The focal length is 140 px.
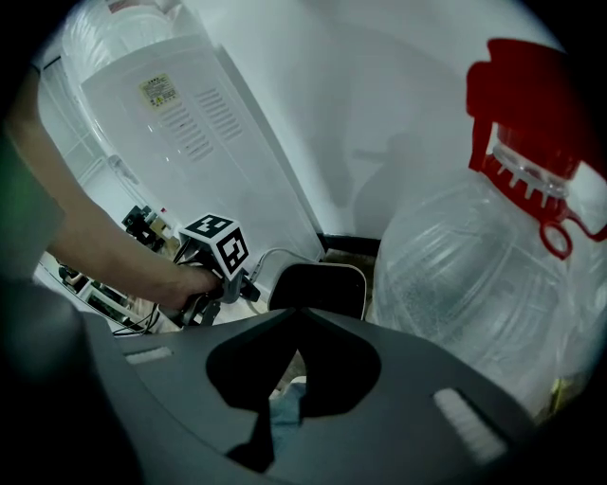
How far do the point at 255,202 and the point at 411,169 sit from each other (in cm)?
33.6

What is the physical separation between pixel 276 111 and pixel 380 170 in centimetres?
26.2

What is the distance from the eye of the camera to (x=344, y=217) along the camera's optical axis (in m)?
0.43

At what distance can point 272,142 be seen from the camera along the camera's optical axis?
306 millimetres

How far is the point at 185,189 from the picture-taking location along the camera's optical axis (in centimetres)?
20.0

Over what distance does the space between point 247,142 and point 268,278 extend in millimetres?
347

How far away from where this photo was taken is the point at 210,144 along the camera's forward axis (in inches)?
8.14

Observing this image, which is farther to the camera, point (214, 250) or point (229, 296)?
point (229, 296)

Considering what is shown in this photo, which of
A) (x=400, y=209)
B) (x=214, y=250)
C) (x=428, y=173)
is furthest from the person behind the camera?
(x=400, y=209)

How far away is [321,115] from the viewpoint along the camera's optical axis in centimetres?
22.7

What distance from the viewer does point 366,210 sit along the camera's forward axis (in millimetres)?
369

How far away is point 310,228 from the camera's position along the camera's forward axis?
1.555ft

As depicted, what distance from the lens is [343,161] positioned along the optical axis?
0.29 m

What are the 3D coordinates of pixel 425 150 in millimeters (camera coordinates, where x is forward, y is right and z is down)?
(185, 217, -161)

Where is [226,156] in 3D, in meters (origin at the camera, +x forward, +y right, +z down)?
(0.236, -0.151, -0.163)

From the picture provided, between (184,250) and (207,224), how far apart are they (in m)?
0.05

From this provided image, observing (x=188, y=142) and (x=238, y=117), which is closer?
(x=188, y=142)

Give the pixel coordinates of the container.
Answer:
[318,290]
